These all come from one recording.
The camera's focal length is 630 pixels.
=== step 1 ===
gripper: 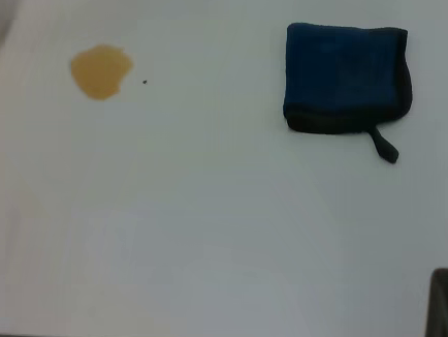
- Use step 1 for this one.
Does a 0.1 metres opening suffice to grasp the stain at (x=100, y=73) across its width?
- Yes
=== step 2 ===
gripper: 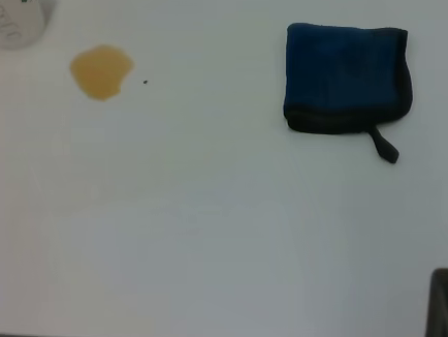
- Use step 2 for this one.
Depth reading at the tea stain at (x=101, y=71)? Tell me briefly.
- Depth: 0.615 metres.
